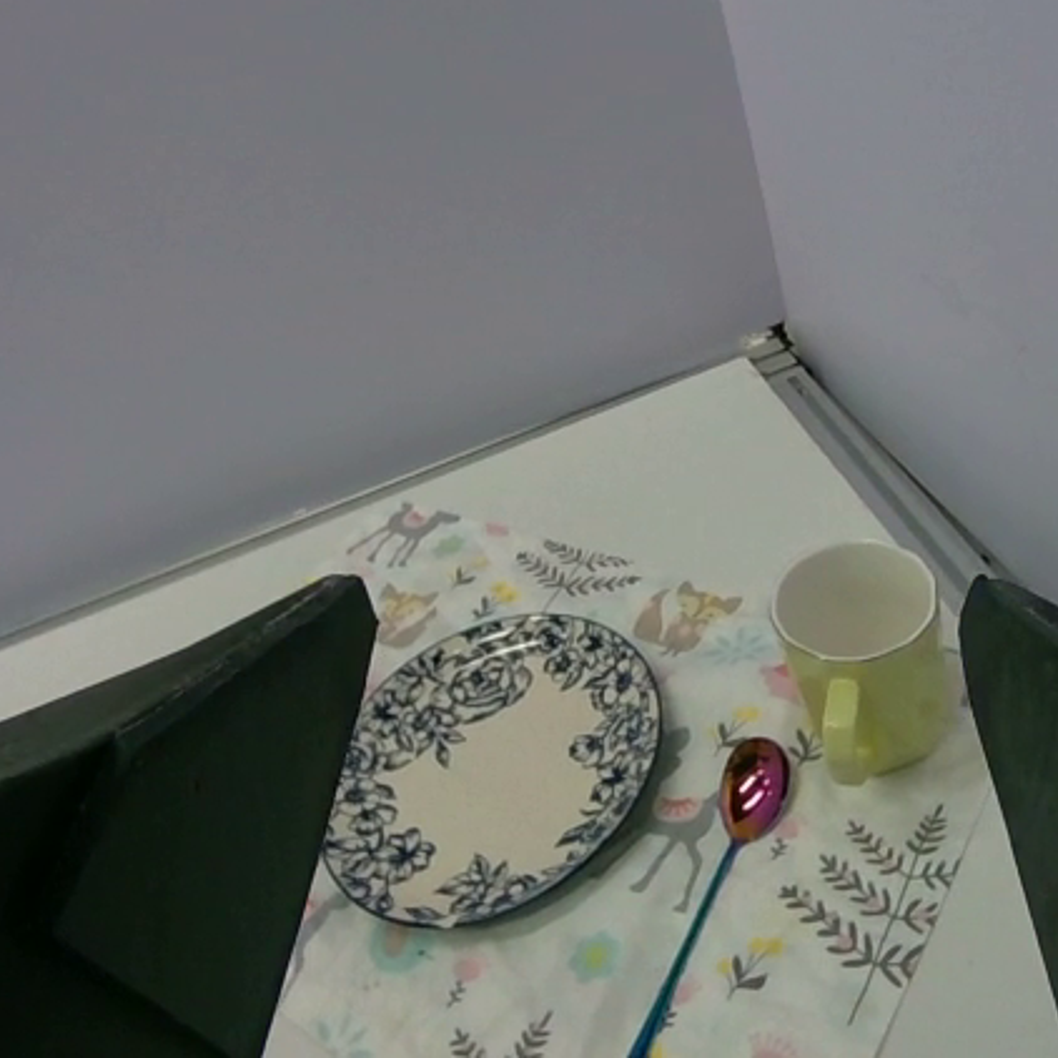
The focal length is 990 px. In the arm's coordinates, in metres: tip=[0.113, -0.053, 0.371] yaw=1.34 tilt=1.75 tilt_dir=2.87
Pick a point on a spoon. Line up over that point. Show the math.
Spoon: pixel (755, 790)
Spot straight below the gripper: below the picture
Gap right in the picture ~ -0.044 m
Gap up in the picture ~ 0.195 m
Picture right, in the arm's axes = (cos(yaw), sin(yaw)) = (cos(1.34), sin(1.34)) = (0.229, 0.973)
Picture up, in the arm's axes = (-sin(yaw), cos(yaw)) = (-0.973, 0.229)
Move = gap right * picture right + gap up * picture up = -0.044 * (0.229, 0.973) + 0.195 * (-0.973, 0.229) = (-0.200, 0.002) m
New position = tip + move = (0.113, -0.053) + (-0.200, 0.002) = (-0.087, -0.051) m
Distance to move = sqrt((-0.200)**2 + 0.002**2) = 0.200 m
Already lined up (within 0.02 m)? 0.200 >= 0.02, so no
